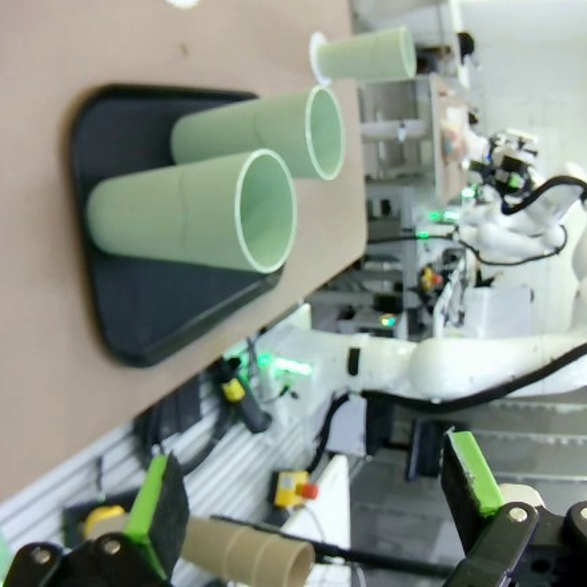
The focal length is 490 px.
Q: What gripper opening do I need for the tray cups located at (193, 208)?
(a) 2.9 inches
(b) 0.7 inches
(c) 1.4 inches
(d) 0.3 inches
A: a
